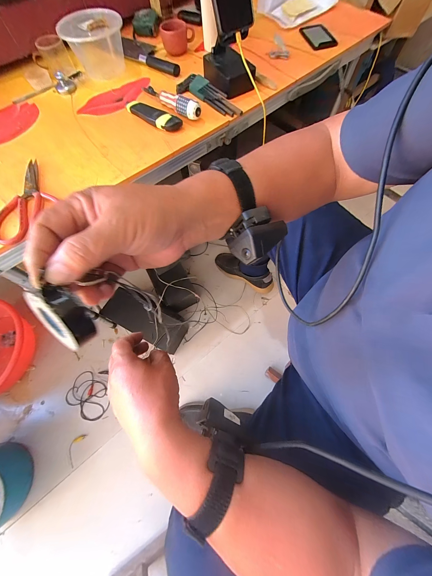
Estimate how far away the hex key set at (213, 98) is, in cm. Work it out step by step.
Edge pixels: (177, 84), (242, 114)
True span ≈ 16.2 cm
Apparent span = √((242 − 177)² + (114 − 84)²) = 72 px
Focal length ≈ 210 px
Depth = focal length × true span ÷ apparent span = 210 × 16.2 ÷ 72 = 47.2 cm
